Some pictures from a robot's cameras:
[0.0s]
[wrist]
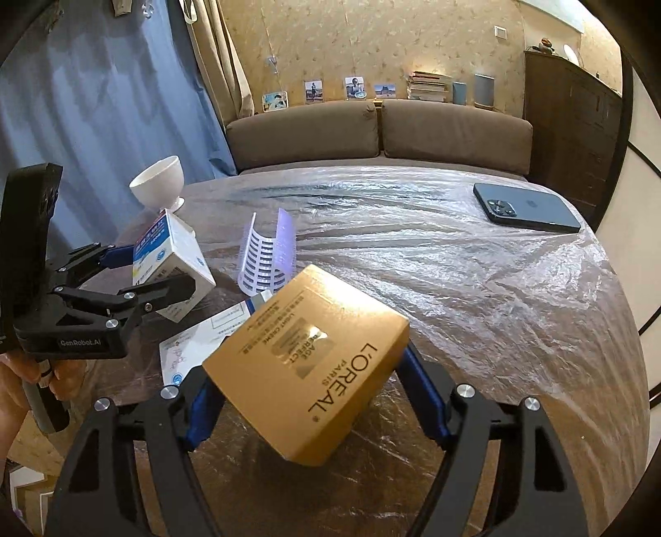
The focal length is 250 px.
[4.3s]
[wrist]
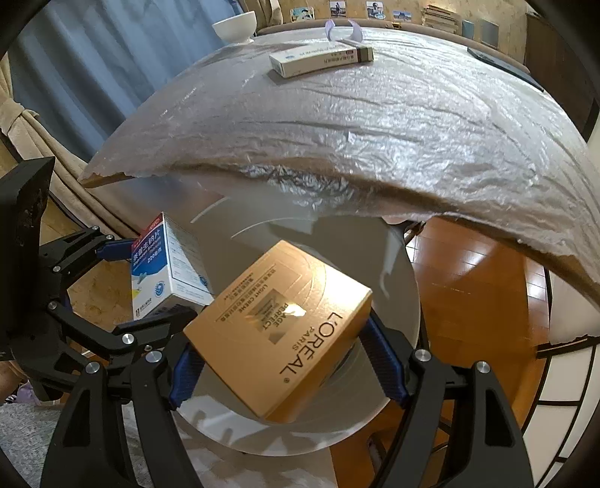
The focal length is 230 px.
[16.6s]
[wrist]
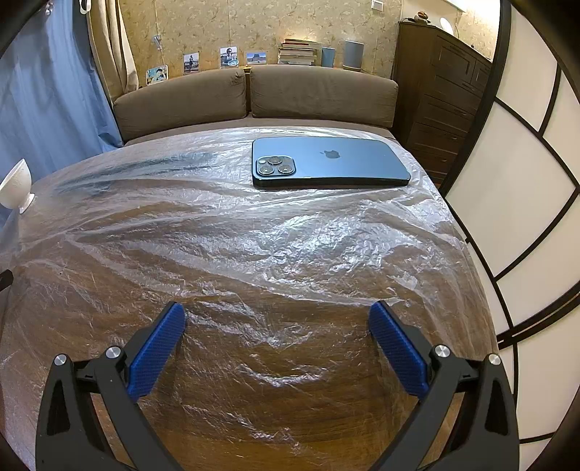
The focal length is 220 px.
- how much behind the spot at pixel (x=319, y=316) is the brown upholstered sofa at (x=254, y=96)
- Something like 943 millimeters.
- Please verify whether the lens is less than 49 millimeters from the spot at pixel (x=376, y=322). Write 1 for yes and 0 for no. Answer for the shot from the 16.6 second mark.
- 0
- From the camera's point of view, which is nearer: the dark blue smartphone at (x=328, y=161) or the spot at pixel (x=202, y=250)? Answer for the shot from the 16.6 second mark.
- The nearer one is the spot at pixel (x=202, y=250).
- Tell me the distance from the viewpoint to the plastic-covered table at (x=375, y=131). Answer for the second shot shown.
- 96 millimeters.
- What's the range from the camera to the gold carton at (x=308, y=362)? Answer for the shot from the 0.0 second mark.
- 68 millimeters or so.
